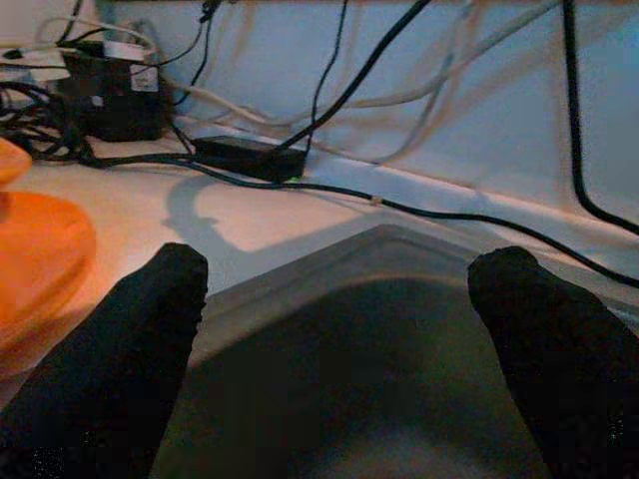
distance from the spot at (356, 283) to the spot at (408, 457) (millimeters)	155
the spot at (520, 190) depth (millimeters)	345
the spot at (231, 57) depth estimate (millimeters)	499
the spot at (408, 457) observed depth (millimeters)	309
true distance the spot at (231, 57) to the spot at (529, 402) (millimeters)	515
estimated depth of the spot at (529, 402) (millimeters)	77
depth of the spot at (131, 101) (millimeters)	540
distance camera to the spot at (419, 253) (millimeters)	312
